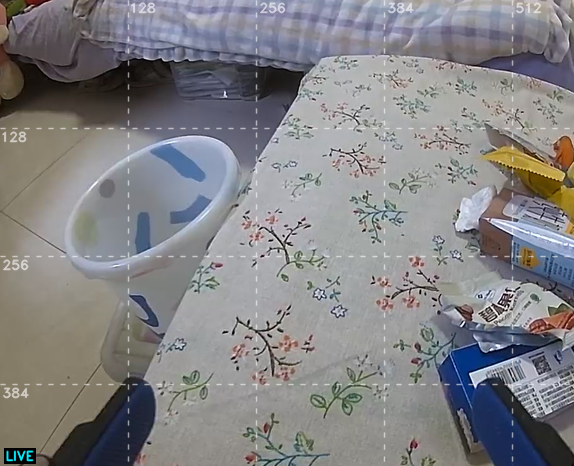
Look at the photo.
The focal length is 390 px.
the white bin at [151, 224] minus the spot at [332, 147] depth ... 0.094 m
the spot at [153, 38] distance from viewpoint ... 0.808 m
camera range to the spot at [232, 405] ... 0.204 m
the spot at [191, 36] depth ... 0.748 m
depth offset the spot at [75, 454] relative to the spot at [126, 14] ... -0.749 m
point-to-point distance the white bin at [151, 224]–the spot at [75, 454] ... 0.426 m
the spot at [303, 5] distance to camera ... 0.633 m
